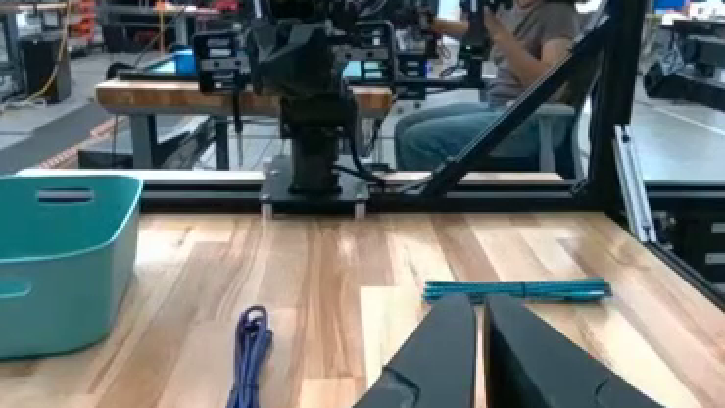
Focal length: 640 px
Input: How far are the pincers' tips from the bin near 16,265? Round it.
Output: 40 cm
